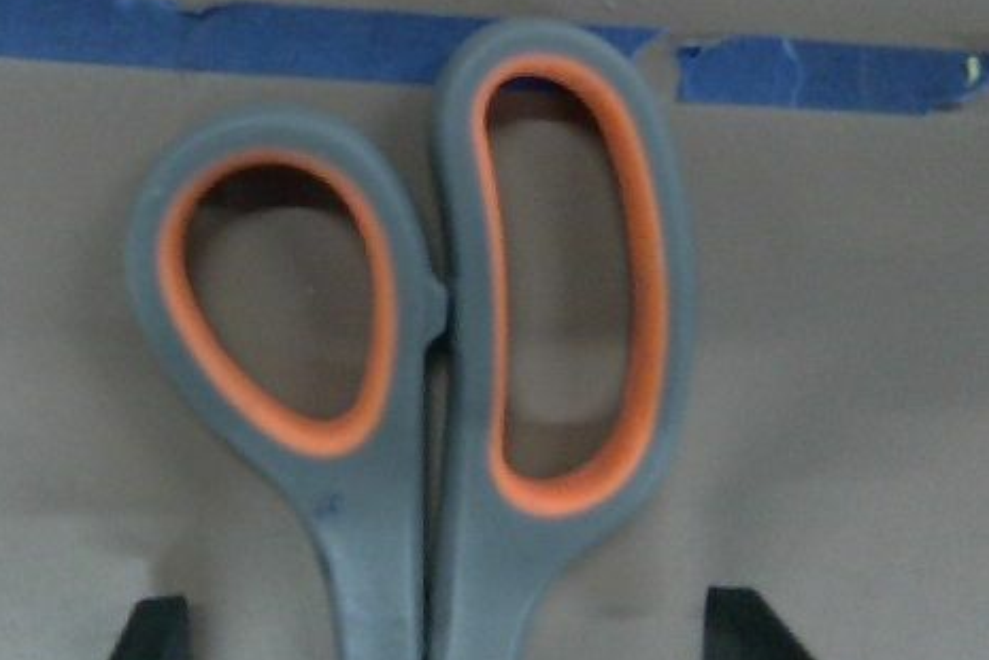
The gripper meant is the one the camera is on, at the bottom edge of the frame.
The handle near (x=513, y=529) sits 2.8 cm from the gripper's fingertips.
